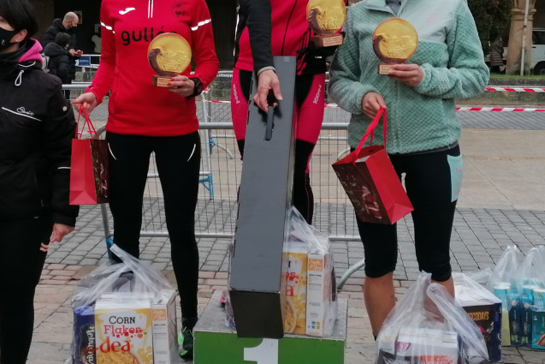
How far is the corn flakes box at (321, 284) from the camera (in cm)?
287.1
